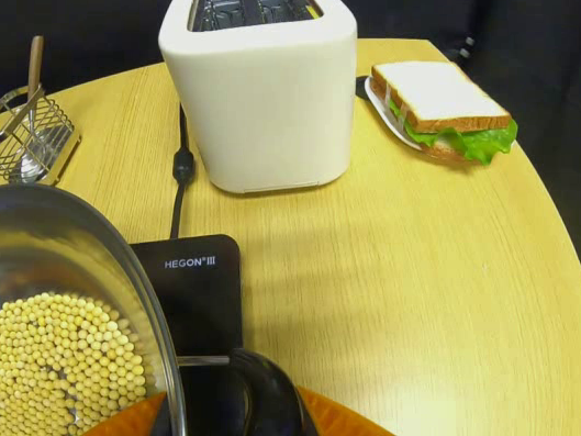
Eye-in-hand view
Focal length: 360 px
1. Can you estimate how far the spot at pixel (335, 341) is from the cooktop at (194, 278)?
10.6cm.
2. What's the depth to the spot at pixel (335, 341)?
22.7cm.
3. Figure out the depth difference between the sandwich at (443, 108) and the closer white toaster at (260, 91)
7.9cm.
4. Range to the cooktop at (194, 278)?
20.8cm.
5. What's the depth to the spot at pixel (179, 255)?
21.8cm.
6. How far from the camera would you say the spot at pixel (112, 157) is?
35.5cm.
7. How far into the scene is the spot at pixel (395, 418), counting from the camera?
19.1cm.
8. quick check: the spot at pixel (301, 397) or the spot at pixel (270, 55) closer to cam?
The spot at pixel (301, 397).
